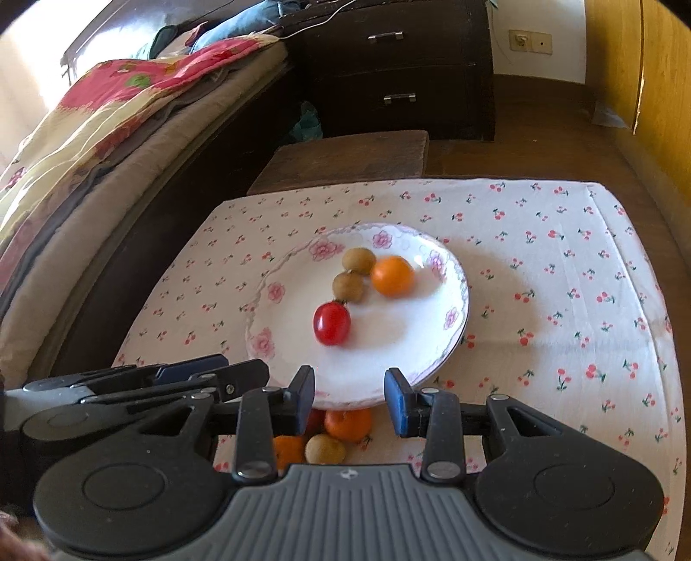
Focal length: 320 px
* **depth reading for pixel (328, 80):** 0.78 metres
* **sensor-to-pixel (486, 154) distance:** 0.80 metres
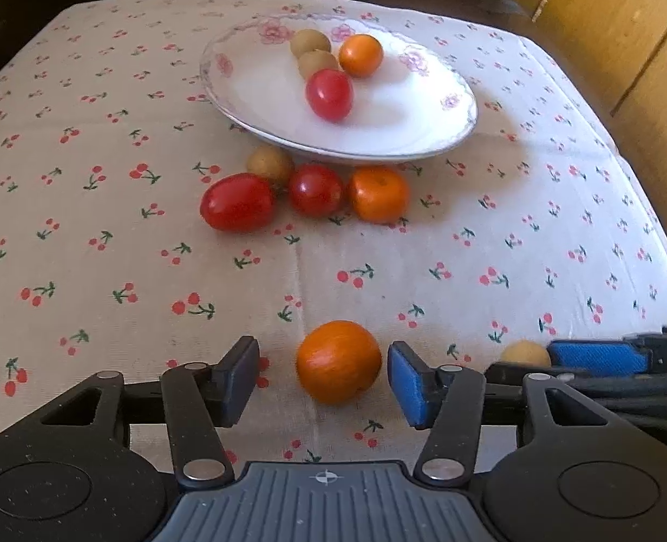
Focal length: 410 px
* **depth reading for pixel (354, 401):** 0.17 metres
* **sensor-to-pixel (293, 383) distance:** 0.17 metres
